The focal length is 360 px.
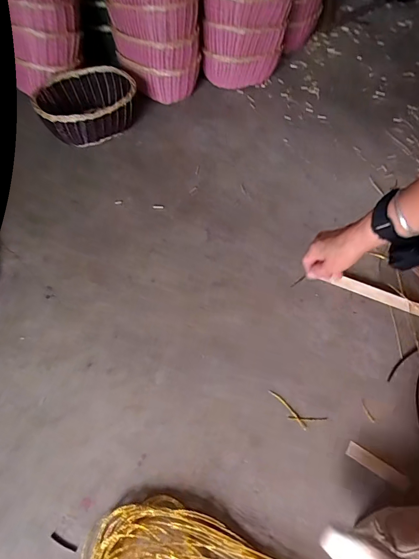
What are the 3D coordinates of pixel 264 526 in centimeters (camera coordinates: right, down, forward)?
(12.5, 56.5, 82.8)

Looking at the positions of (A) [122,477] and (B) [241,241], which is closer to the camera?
(A) [122,477]

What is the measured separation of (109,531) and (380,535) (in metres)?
0.59

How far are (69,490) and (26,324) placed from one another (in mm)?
477

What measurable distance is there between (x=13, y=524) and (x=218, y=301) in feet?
2.50

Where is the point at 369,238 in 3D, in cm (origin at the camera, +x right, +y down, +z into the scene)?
(20.0, -5.1, 45.4)

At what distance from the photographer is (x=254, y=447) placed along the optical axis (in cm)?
92.7

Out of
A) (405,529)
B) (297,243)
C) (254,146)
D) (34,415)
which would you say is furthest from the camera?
(254,146)

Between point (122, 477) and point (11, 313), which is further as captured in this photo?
point (11, 313)

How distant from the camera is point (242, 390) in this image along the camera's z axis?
1.01 m

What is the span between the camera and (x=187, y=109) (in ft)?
5.87

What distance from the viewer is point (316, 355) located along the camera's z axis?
107.7cm

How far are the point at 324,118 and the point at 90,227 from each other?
1.28 metres

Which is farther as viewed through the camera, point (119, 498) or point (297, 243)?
point (297, 243)

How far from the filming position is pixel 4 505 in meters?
0.83

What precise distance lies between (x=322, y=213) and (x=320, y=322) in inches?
18.53

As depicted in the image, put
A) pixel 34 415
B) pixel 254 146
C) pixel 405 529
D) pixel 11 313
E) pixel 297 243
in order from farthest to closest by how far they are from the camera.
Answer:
pixel 254 146
pixel 297 243
pixel 11 313
pixel 34 415
pixel 405 529

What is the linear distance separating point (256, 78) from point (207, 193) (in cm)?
94.2

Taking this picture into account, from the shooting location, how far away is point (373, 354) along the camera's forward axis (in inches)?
42.76

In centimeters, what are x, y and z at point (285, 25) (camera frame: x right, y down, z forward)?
(39.8, -133.8, 190.4)

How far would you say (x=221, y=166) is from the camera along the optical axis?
1.51 meters

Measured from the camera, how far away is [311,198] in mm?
1454

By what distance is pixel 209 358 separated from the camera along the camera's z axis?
1053 millimetres
